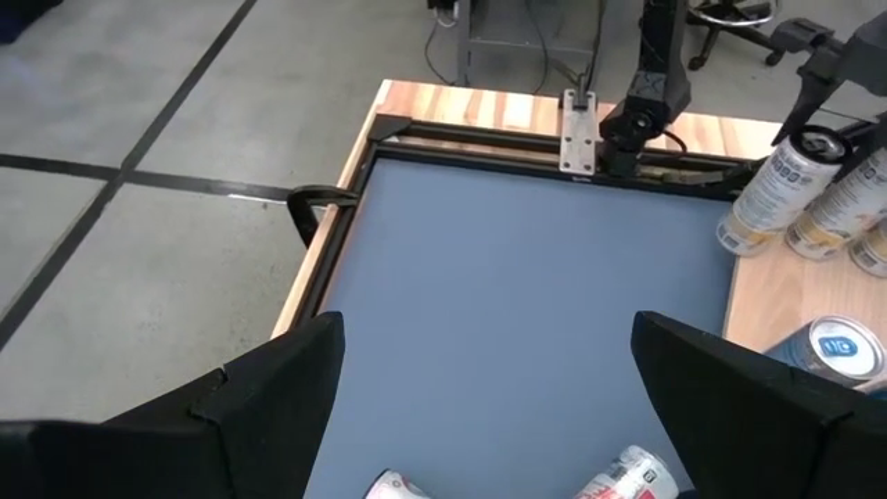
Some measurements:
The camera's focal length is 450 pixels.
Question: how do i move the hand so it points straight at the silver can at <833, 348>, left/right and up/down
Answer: 28.2 centimetres right / 12.8 centimetres down

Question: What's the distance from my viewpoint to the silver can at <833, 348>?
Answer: 33.7 centimetres

